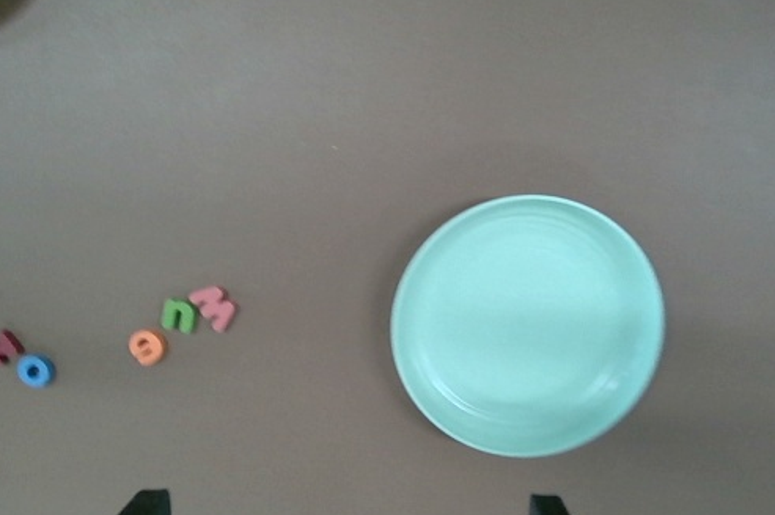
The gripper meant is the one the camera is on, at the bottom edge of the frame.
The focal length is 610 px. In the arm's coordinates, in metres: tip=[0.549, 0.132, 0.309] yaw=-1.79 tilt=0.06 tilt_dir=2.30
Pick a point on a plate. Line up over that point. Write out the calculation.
Plate: at (528, 306)
Spot straight below the gripper: (391, 298)
Offset right in the picture ≈ 0.105 m
Offset up in the picture ≈ -0.006 m
Picture right, in the arm's axes = (cos(yaw), sin(yaw)) = (cos(-1.79), sin(-1.79)) = (-0.217, -0.976)
Picture up, in the arm's axes = (-sin(yaw), cos(yaw)) = (0.976, -0.217)
Move = offset right · picture right + offset up · picture up = 0.105 · (-0.217, -0.976) + (-0.006) · (0.976, -0.217) = (-0.029, -0.101) m
Target = tip + move = (0.549, 0.132) + (-0.029, -0.101) = (0.520, 0.031) m
Length of the move = √((-0.029)² + (-0.101)²) = 0.105 m
Lined up already (within 0.02 m)? 0.105 ≥ 0.02, so no
